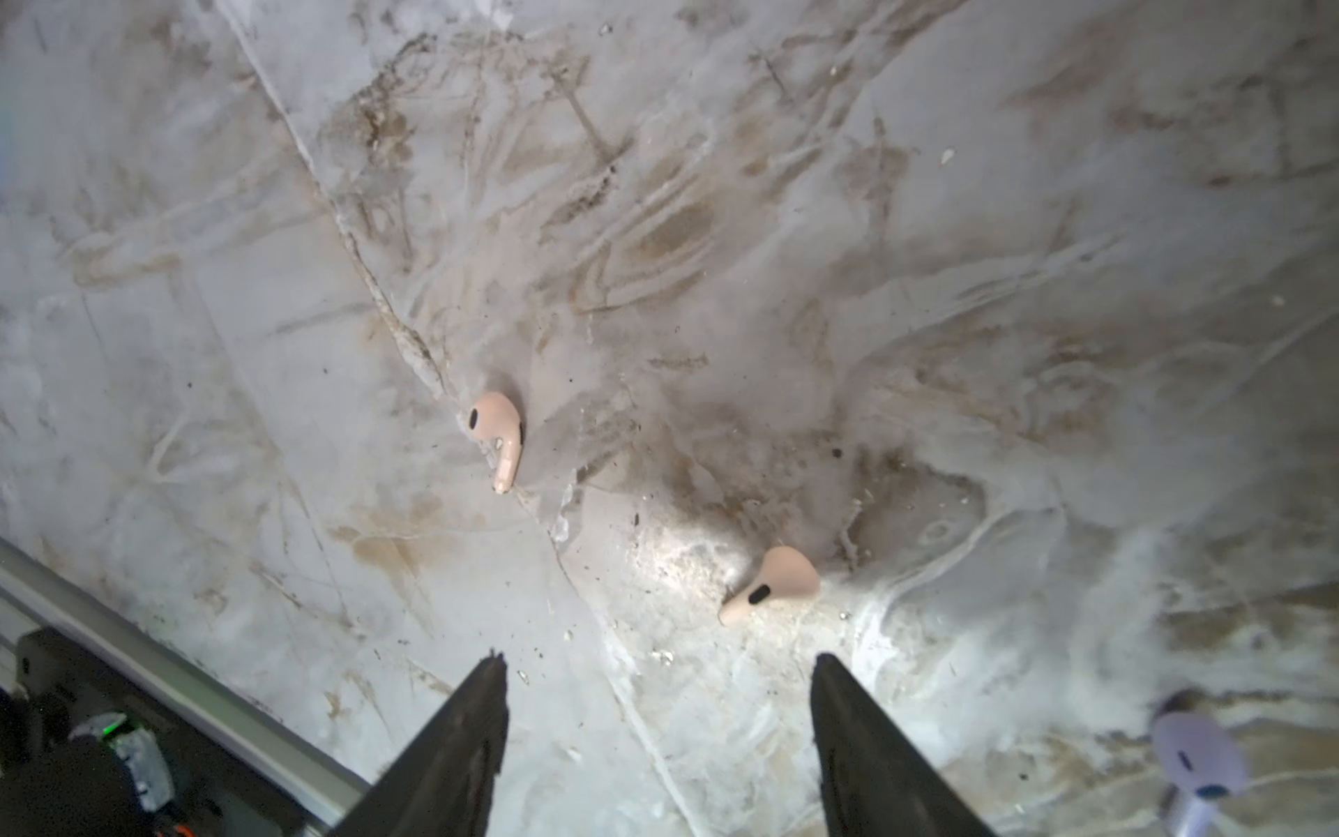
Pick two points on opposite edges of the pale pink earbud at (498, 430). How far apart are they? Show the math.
True size ≈ 2.8 cm
Endpoints: (483, 394), (516, 474)
Size in the image = √((516 - 483)² + (474 - 394)²) = 87 px
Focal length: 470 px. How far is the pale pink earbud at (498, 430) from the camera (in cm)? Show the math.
Distance from the camera = focal length · true size / size in the image = 470 · 2.8 / 87 = 15.1 cm
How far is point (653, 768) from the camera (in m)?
0.160
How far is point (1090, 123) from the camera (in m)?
0.111
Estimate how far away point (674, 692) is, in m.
0.155
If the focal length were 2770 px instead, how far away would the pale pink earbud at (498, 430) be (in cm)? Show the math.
Distance from the camera = focal length · true size / size in the image = 2770 · 2.8 / 87 = 89.1 cm
